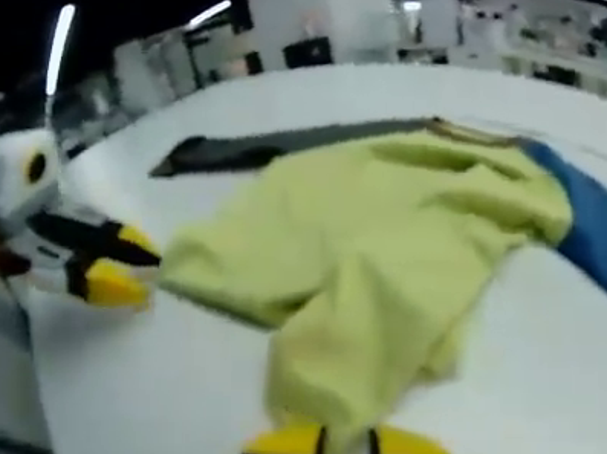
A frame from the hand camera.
The estimated depth of the spot at [159, 320] from the camera is 19.9 cm.
Between the spot at [263, 259] and the spot at [352, 162], the one more in the foreground is the spot at [263, 259].
The spot at [260, 11] has a depth from the camera of 268.6 cm.
Weighing the spot at [537, 326] against the spot at [490, 22] for camera distance, the nearer is the spot at [537, 326].
The spot at [352, 162] lies at a distance from the spot at [430, 98] of about 33.7 cm.
The 3D distance between the spot at [260, 11] and the spot at [537, 326] comes to 344.7 cm.
In this image, the depth of the spot at [430, 98] is roughly 54.0 cm.
The distance from the spot at [263, 259] to the spot at [159, 320] is 8.5 cm.
